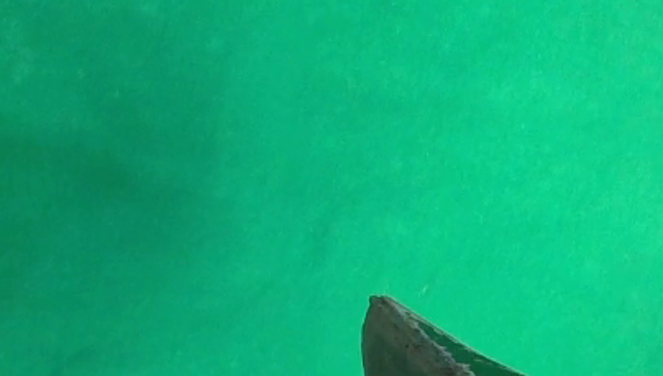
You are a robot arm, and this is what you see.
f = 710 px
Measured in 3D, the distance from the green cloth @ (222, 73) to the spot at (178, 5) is 2.0 cm.
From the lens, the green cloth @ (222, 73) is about 17.5 cm away.
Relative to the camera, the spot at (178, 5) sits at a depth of 16.3 cm.
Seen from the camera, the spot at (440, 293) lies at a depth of 23.8 cm.
